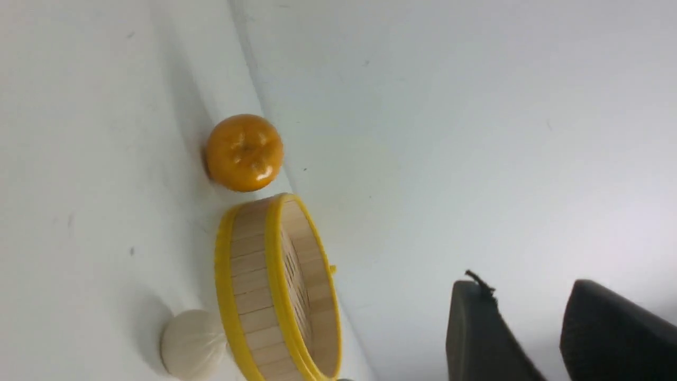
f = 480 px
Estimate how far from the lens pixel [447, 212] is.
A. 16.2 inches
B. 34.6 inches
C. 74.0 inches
B
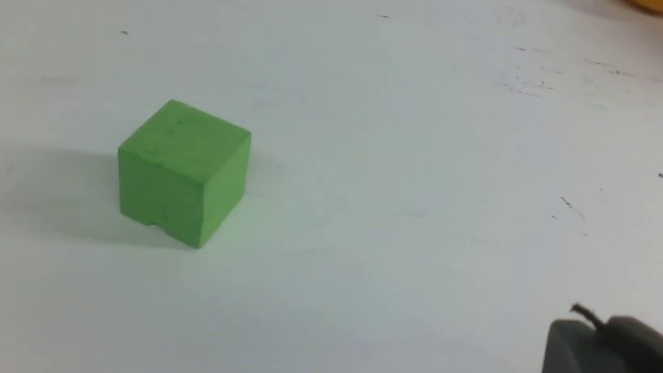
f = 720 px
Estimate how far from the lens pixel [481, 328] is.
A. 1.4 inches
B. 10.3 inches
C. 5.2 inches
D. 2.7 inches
B
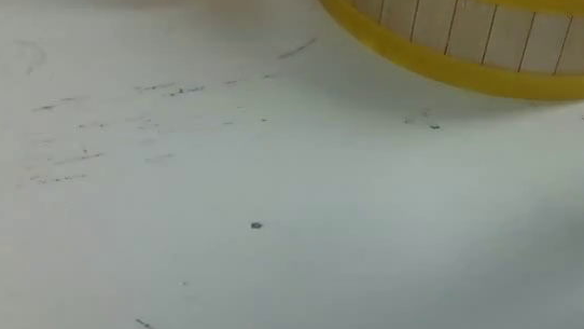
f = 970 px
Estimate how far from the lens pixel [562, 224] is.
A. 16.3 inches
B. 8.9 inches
A
